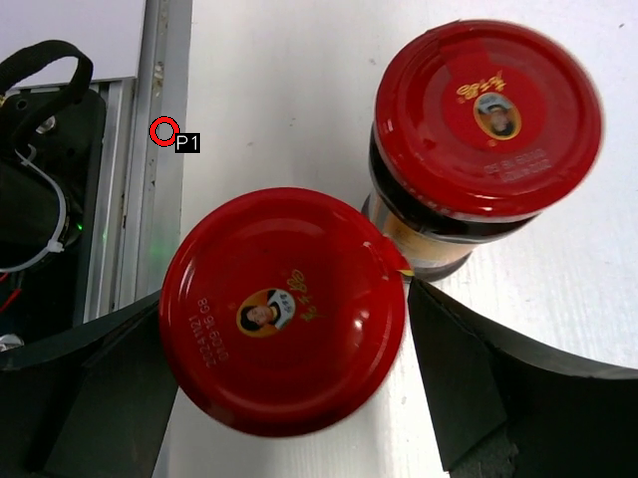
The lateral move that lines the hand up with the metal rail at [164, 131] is 10.9 centimeters to the left.
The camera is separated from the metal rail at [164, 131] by 28.8 centimeters.
